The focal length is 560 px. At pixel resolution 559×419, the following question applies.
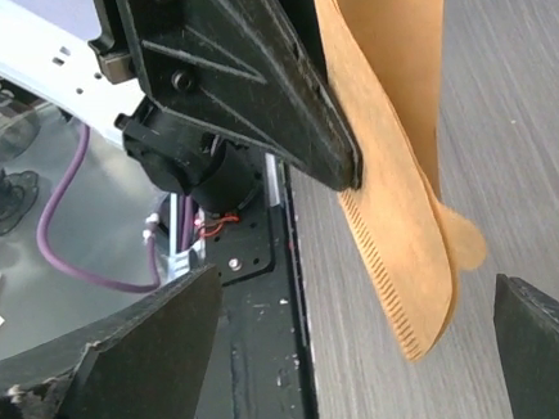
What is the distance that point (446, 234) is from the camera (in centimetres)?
12.2

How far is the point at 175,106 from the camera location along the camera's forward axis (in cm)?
19.3

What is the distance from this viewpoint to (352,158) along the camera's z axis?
0.155 m

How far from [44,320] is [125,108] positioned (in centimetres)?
28.7

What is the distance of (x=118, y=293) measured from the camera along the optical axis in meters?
0.592

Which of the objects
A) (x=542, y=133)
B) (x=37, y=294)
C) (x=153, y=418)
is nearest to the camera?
(x=153, y=418)

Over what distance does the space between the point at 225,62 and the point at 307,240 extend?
35.0 centimetres

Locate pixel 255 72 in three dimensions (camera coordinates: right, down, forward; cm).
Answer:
(-0.7, -4.0, 16.5)

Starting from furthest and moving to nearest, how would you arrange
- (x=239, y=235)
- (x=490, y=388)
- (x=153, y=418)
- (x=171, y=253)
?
(x=171, y=253) > (x=239, y=235) > (x=490, y=388) > (x=153, y=418)

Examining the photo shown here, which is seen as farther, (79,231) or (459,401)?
(79,231)

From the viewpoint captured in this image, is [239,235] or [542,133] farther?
[239,235]

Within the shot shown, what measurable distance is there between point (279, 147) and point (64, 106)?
1.131 ft

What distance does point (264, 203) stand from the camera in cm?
54.7

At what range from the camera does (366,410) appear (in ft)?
1.335

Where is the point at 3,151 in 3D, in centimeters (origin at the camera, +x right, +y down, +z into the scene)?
(-37.0, -7.9, 82.0)

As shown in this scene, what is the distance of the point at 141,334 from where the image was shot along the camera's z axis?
10.4cm

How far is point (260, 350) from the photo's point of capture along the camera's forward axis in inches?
18.78

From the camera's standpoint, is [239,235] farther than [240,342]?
Yes

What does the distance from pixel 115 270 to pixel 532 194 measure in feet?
1.397

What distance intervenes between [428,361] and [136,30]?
1.046 ft

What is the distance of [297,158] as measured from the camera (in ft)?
0.556

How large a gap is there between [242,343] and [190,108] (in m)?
0.332

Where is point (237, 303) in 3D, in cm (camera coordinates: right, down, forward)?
(-3.6, 8.5, 51.1)
